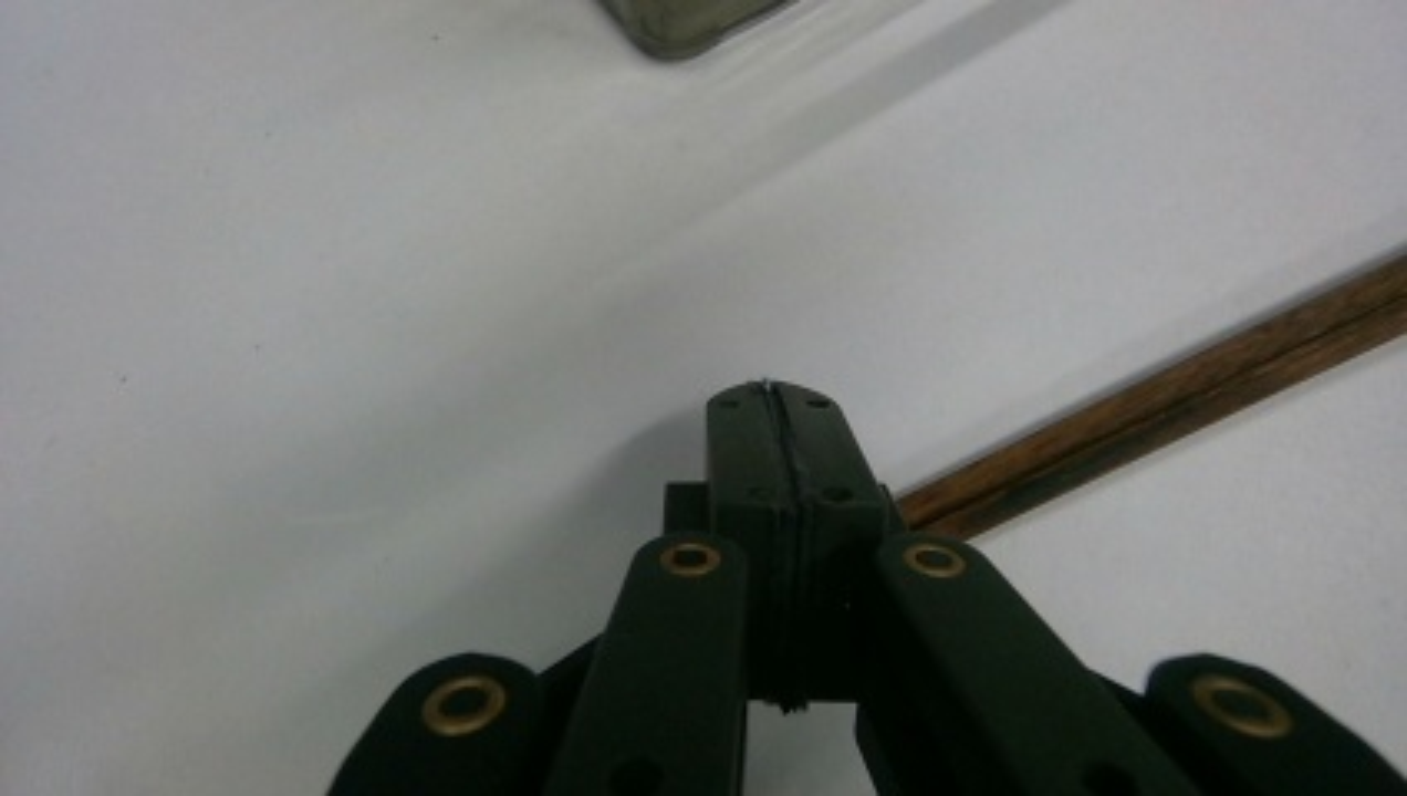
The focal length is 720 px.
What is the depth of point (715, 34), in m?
0.144
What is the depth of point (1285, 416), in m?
0.118
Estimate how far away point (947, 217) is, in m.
0.132
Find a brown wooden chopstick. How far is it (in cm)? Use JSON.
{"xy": [1335, 323], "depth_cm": 12.0}
